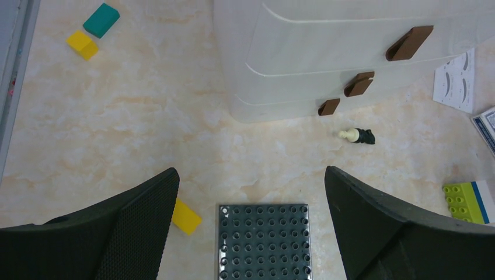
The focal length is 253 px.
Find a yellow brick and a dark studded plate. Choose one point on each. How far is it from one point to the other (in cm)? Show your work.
Yellow brick: pixel (185, 216), depth ≈ 31.6 cm
Dark studded plate: pixel (263, 242), depth ≈ 34.0 cm
Gap across the image ≈ 10.9 cm
Depth gap = 34.0 - 31.6 = 2.4 cm
Distance = sqrt(gap across the image^2 + depth gap^2) = sqrt(10.9^2 + 2.4^2) = 11.2 cm
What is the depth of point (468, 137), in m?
0.447
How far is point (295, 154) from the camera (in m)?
0.386
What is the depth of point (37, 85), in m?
0.348
